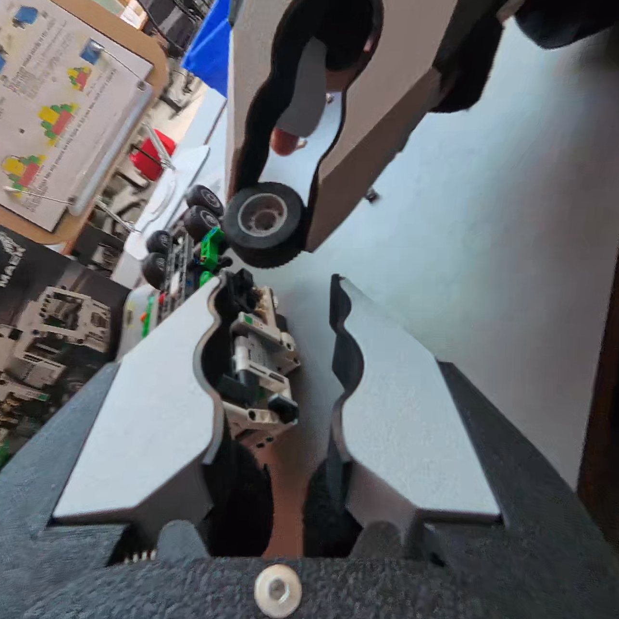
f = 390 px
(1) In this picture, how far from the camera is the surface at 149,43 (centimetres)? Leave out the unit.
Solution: 56.0
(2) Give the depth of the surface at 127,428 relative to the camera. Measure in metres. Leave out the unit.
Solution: 0.074
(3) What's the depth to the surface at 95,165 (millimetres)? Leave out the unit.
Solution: 521
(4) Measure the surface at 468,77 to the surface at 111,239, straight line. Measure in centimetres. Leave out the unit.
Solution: 223.5
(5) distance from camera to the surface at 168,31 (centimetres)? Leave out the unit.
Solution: 422.7
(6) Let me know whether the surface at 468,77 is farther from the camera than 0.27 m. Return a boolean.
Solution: False
